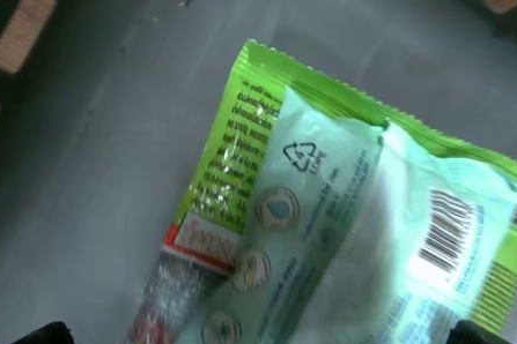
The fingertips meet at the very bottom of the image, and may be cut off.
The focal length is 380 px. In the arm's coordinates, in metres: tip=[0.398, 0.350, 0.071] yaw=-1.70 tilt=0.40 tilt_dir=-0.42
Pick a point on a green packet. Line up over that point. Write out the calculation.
Green packet: pixel (204, 236)
Spot straight below the gripper: (253, 320)
Error right in the picture ≈ -0.015 m
Error up in the picture ≈ 0.022 m
Picture right, in the arm's axes = (cos(yaw), sin(yaw)) = (cos(-1.70), sin(-1.70)) = (-0.129, -0.992)
Picture up, in the arm's axes = (-sin(yaw), cos(yaw)) = (0.992, -0.129)
Move = error right * picture right + error up * picture up = -0.015 * (-0.129, -0.992) + 0.022 * (0.992, -0.129) = (0.024, 0.012) m
Target = tip + move = (0.398, 0.350) + (0.024, 0.012) = (0.422, 0.362) m
Distance to move = sqrt(0.024^2 + 0.012^2) = 0.027 m
Already lined up (within 0.02 m)? 0.027 >= 0.02, so no
